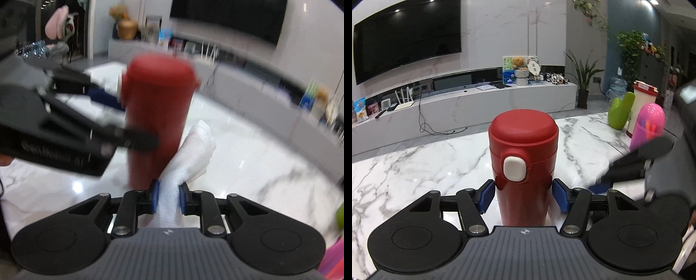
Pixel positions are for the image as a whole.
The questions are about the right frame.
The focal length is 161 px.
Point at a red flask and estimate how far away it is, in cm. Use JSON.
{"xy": [522, 163], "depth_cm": 10.5}
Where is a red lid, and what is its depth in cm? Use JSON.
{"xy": [645, 87], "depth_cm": 35.8}
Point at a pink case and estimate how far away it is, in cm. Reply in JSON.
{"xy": [649, 127], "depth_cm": 32.0}
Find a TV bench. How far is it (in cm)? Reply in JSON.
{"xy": [472, 101], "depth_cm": 132.3}
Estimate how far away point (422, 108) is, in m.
1.157
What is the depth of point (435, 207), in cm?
7.3
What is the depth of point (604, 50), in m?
1.793
